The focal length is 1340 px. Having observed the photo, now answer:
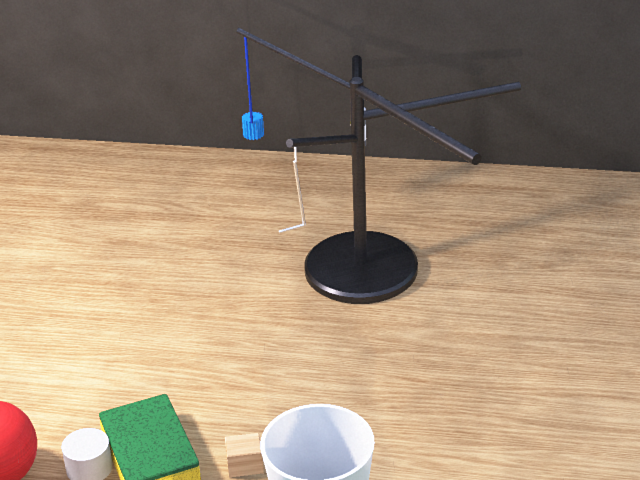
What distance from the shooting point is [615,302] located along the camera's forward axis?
4.532ft

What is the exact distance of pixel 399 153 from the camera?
1.630m

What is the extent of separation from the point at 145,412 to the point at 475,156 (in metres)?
0.380

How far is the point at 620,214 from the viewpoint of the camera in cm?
151.5

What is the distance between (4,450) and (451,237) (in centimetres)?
57.0

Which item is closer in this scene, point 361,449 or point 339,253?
point 361,449

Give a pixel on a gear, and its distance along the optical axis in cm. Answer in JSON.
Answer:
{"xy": [254, 127], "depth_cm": 138.7}

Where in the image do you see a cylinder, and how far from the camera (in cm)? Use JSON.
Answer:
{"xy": [87, 455], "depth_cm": 118.1}

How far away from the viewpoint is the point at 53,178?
1.625 m

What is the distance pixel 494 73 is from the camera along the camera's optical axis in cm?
154.6

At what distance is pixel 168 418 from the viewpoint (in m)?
1.219

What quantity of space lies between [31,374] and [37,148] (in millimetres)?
447

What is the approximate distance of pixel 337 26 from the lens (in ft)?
5.075

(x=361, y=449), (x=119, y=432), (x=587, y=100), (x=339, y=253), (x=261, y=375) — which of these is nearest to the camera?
(x=361, y=449)

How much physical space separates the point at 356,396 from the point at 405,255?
21.9 cm

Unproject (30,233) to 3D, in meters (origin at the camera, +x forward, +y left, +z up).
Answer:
(1.528, 0.331, 0.007)

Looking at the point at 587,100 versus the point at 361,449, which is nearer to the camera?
the point at 361,449

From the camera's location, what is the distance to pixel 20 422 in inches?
45.92

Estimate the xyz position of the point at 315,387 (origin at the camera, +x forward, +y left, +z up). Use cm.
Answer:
(128.9, 0.4, -14.2)
